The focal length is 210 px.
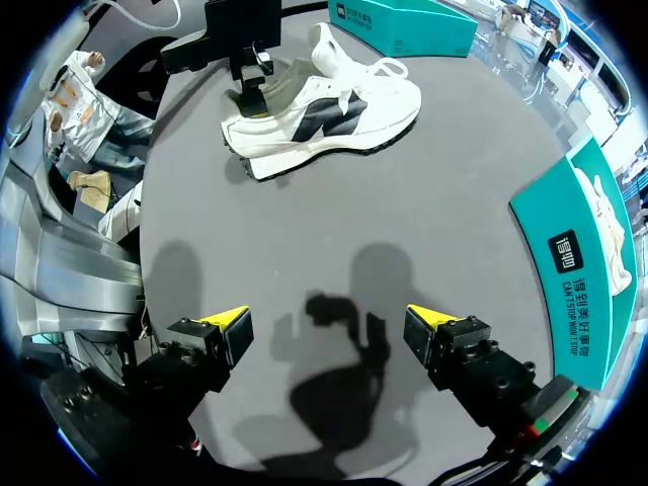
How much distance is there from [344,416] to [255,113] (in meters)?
0.374

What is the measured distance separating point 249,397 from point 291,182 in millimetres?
299

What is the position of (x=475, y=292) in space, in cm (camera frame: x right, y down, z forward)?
(18.7, 7.5, 22.0)

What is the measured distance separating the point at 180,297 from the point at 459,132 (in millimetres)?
518

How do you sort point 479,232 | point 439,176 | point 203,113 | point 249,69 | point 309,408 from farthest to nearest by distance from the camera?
point 203,113
point 439,176
point 479,232
point 309,408
point 249,69

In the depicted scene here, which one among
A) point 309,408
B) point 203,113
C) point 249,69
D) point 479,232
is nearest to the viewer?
point 249,69

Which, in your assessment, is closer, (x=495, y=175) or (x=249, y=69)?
(x=249, y=69)

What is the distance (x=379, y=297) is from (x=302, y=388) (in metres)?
0.147

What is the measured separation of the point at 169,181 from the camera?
316 millimetres

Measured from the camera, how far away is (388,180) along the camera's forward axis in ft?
0.896

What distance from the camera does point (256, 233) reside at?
0.269 meters

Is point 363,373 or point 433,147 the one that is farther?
point 433,147

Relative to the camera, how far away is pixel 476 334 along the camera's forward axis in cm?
6.5

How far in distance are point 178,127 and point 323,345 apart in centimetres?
52.8

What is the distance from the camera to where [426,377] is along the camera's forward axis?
19.7 cm

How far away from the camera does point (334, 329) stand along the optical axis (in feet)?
0.745

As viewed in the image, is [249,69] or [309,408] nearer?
[249,69]

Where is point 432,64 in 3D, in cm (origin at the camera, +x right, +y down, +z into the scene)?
(25.5, -41.3, 35.6)

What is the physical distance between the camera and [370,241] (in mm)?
253

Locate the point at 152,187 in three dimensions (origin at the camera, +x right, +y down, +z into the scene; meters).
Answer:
(-0.356, -0.092, 0.319)

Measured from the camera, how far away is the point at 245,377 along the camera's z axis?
21.5 centimetres

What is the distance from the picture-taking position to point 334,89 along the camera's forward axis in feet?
0.663

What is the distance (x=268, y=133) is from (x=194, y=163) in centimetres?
19.5
